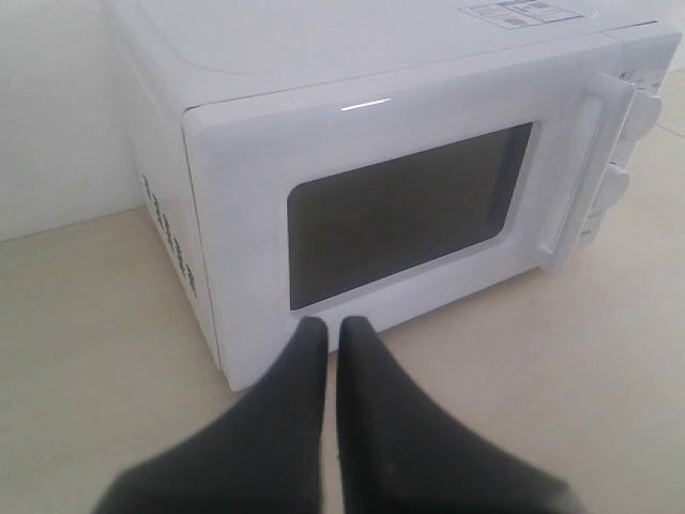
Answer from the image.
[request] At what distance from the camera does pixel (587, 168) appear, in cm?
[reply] 47.0 cm from the camera.
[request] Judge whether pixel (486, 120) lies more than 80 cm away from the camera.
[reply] No.
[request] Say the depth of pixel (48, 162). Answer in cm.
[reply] It's about 56.9 cm away.
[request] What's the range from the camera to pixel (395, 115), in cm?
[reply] 34.2 cm from the camera.
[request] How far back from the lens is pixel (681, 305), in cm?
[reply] The depth is 54.7 cm.
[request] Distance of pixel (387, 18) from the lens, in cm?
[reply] About 45.1 cm from the camera.
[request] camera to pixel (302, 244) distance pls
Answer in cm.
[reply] Maybe 37.3 cm.
